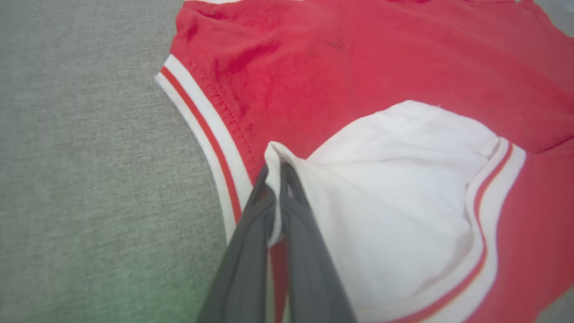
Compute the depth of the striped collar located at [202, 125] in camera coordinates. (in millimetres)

109 mm

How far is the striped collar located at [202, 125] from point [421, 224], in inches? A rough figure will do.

5 in

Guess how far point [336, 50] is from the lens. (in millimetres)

146 mm

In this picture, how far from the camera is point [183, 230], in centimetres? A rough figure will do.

9 cm

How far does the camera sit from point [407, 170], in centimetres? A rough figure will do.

11 cm

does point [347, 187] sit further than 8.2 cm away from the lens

yes

